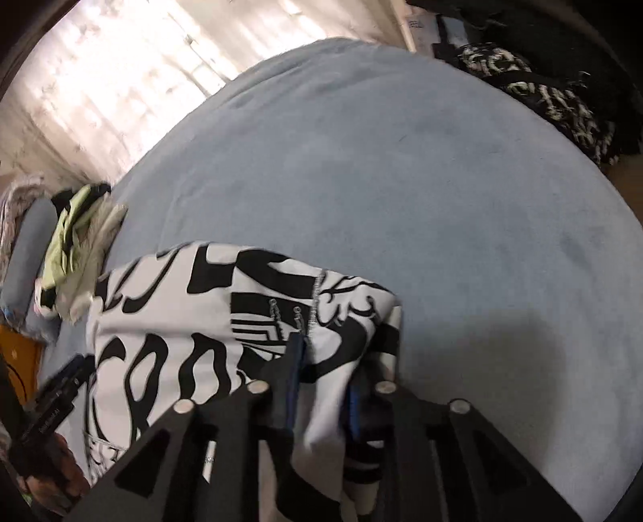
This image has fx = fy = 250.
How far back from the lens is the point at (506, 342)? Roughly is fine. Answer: approx. 10 centimeters
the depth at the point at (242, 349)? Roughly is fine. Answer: approx. 13 centimeters
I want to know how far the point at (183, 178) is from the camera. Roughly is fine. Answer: approx. 38 centimeters
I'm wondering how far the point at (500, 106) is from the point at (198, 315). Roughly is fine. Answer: approx. 36 centimeters
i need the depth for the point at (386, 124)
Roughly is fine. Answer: approx. 22 centimeters
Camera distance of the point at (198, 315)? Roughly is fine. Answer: approx. 14 centimeters
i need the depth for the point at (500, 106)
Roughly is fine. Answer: approx. 18 centimeters
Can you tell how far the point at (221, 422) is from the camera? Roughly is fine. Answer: approx. 6 centimeters
